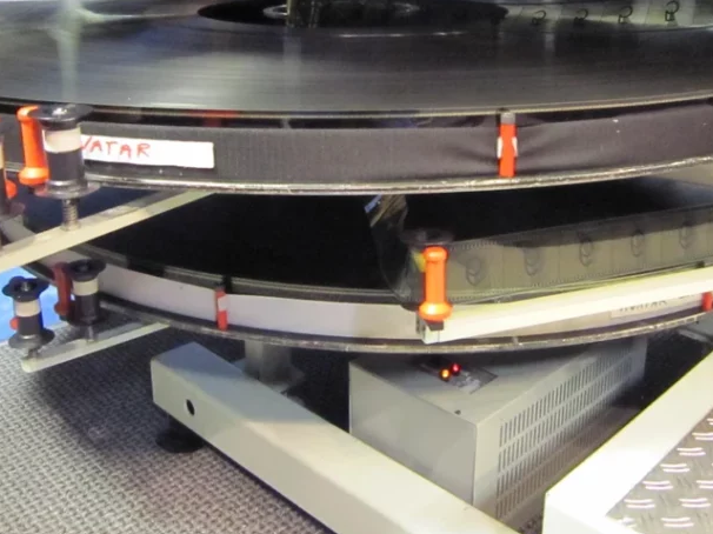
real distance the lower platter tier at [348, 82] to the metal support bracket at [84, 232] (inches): 18
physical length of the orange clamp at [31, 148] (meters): 0.11
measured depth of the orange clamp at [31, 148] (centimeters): 158
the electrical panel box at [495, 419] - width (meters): 0.30
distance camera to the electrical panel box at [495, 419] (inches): 78
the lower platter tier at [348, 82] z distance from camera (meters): 1.79
